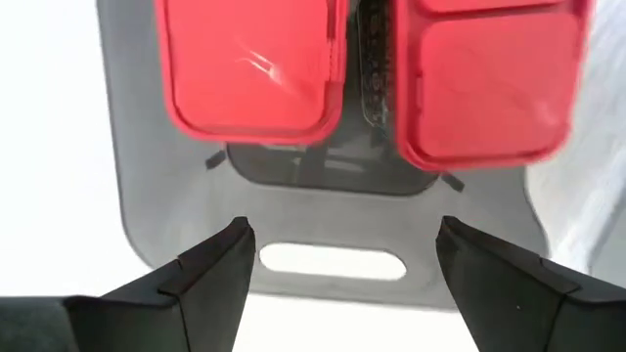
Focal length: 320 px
farther from camera (point (278, 66) vs point (51, 222)) - Point (51, 222).
distance camera to point (209, 181) - 0.175 m.
real distance point (278, 66) to point (39, 169) - 0.176 m.
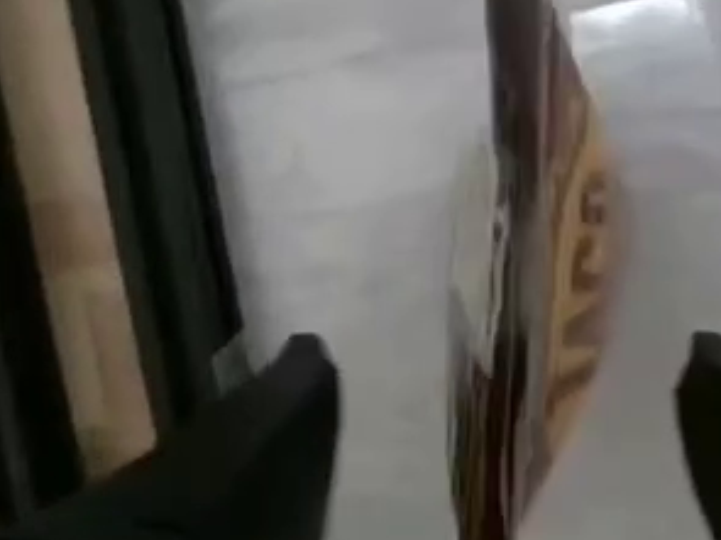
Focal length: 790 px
distance camera to point (421, 67) - 0.193 m.
real distance point (428, 257) to point (6, 245) - 0.113 m.
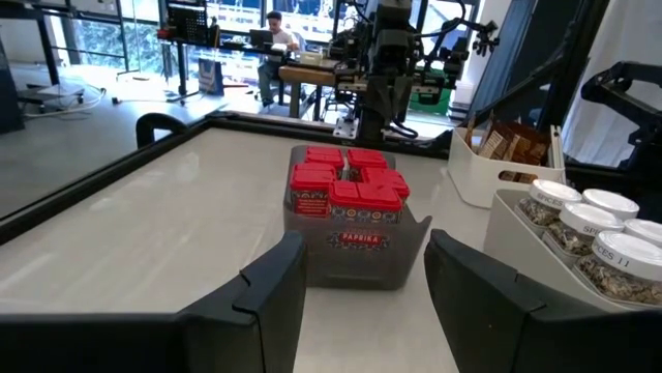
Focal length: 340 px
distance camera to point (251, 255) - 0.340 m.
real distance point (292, 123) to point (251, 255) - 0.463 m.
